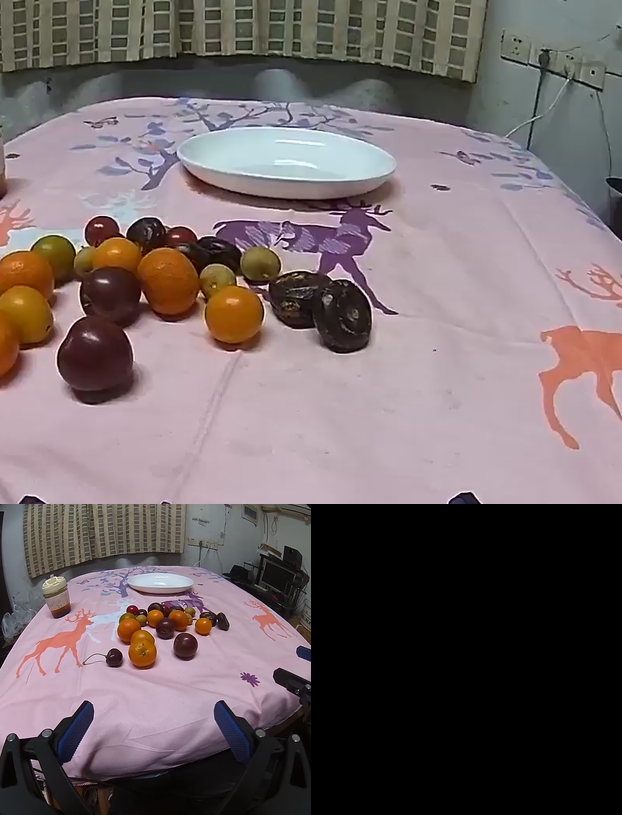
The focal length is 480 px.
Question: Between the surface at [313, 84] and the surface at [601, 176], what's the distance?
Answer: 0.919 m

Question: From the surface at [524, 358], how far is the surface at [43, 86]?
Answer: 1.570 m

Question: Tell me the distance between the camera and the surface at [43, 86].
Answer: 1.341 m

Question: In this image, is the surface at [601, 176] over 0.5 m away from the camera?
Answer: yes

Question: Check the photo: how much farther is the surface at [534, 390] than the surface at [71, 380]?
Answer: 0.045 m

